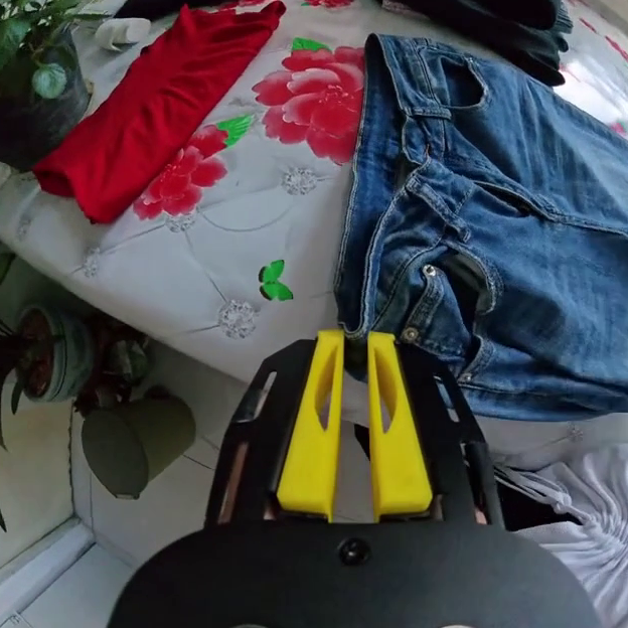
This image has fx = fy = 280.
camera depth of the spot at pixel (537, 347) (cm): 18.4
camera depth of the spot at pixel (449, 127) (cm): 21.8
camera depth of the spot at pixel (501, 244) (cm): 19.8
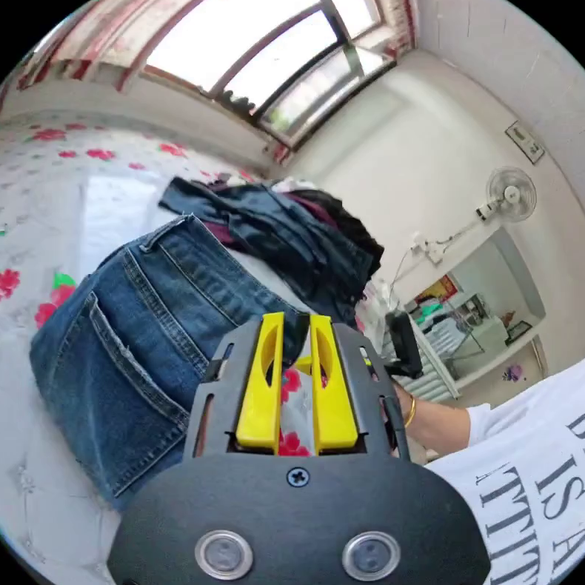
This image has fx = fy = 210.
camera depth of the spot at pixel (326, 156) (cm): 173.2
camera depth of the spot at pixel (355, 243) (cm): 83.6
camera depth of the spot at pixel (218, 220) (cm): 62.6
